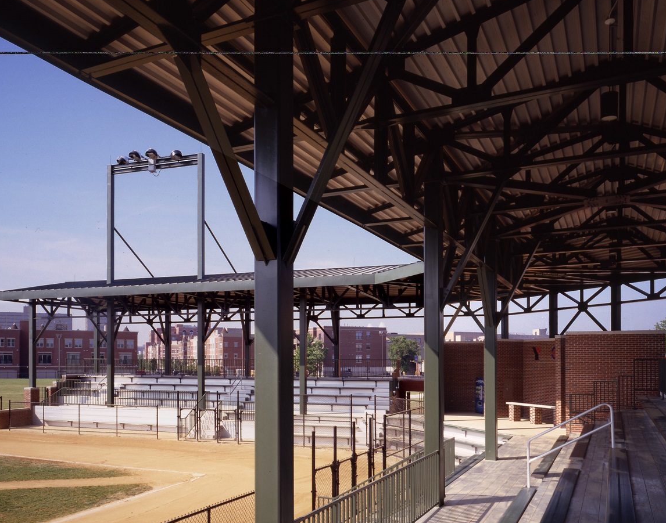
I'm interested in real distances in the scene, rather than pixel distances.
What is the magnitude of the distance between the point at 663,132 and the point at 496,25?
3774mm

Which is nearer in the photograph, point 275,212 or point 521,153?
point 275,212

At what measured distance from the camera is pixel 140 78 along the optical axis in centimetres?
664

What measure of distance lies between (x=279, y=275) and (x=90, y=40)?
2.97 metres

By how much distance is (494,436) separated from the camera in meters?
16.5

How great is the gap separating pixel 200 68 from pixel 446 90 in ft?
12.6

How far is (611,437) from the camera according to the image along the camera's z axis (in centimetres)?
1212

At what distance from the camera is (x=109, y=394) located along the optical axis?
106 ft

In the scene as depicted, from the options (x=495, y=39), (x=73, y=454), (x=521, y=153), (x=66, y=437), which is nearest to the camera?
(x=495, y=39)

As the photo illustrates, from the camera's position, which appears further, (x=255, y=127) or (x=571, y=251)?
(x=571, y=251)

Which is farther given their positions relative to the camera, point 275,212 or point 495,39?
point 495,39

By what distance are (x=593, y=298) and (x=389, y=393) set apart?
13.3m

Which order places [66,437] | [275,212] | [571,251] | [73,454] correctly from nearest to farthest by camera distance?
1. [275,212]
2. [571,251]
3. [73,454]
4. [66,437]

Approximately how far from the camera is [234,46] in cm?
683

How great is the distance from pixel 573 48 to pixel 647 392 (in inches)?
844

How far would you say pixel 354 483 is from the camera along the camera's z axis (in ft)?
32.9

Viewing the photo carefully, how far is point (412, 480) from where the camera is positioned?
946cm

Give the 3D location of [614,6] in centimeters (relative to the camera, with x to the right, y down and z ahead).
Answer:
(320, -288, 654)

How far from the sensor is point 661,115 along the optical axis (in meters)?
9.74

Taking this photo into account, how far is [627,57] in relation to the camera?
649 cm

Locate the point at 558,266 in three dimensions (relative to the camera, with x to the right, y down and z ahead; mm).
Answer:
(8858, 209, 21951)

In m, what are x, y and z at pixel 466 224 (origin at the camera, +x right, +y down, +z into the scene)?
(3.09, -0.82, 13.05)

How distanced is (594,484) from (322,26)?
8.04 m
